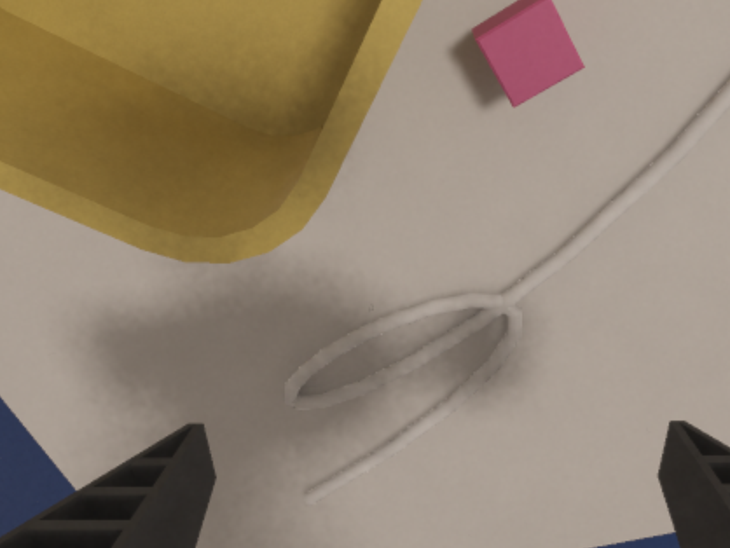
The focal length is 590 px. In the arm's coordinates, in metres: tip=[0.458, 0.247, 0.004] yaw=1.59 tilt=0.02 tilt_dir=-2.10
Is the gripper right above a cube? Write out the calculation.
Cube: pixel (528, 47)
Going straight down, the gripper lands at: (438, 238)
Gap right in the picture: about 0.025 m
Gap up in the picture: about 0.071 m
Picture right, in the arm's axes = (cos(yaw), sin(yaw)) = (cos(1.59), sin(1.59)) = (-0.019, 1.000)
Picture up, in the arm's axes = (-sin(yaw), cos(yaw)) = (-1.000, -0.019)
Move = gap right * picture right + gap up * picture up = 0.025 * (-0.019, 1.000) + 0.071 * (-1.000, -0.019) = (-0.071, 0.024) m
Goal = tip + move = (0.458, 0.247) + (-0.071, 0.024) = (0.387, 0.271) m
Length of the move = sqrt((-0.071)^2 + 0.024^2) = 0.075 m
Lined up (within 0.02 m)? 0.075 >= 0.02, so no
